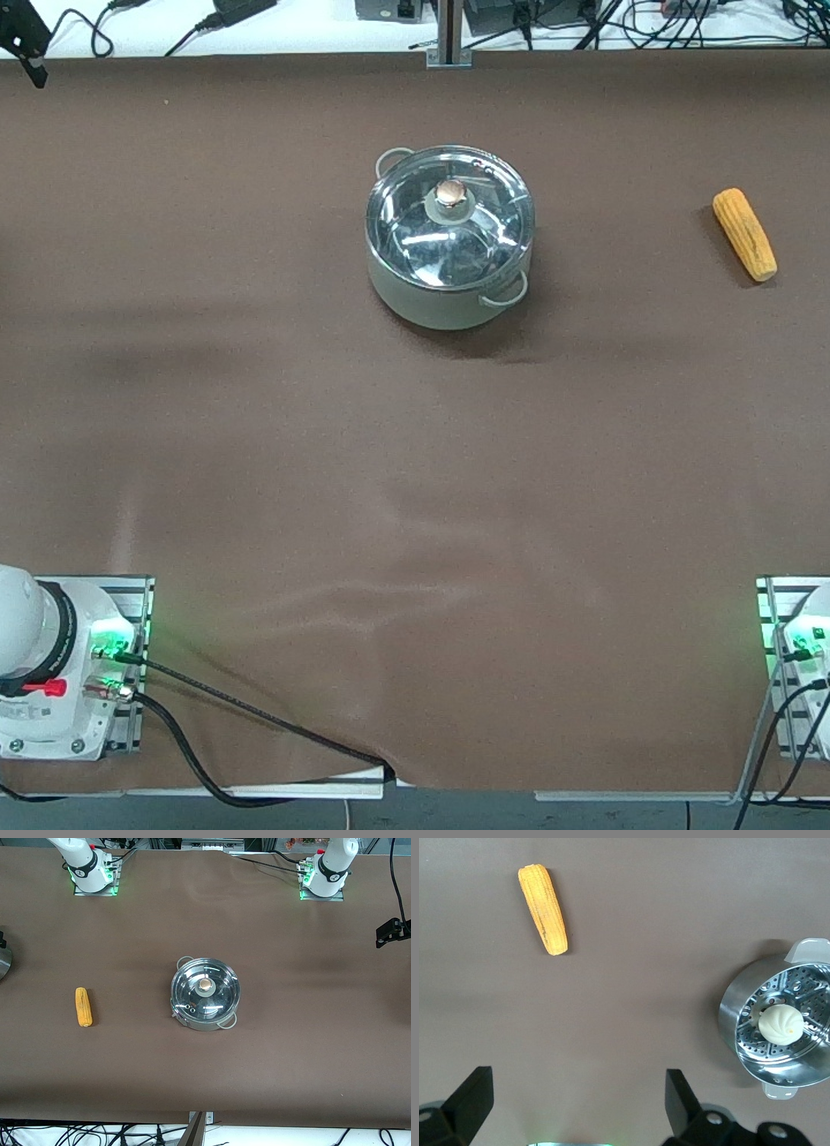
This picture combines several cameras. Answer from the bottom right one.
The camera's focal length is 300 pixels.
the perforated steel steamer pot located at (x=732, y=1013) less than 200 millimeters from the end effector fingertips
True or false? False
